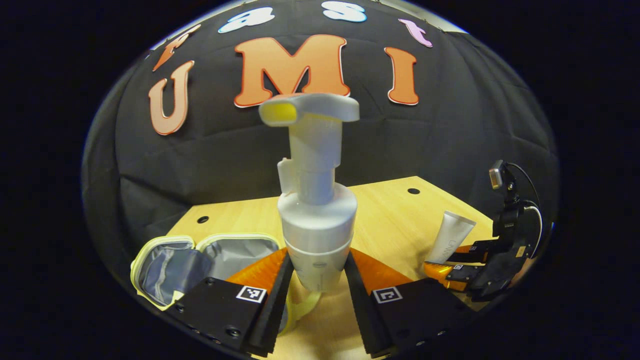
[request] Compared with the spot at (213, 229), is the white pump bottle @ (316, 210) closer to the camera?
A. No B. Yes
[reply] B
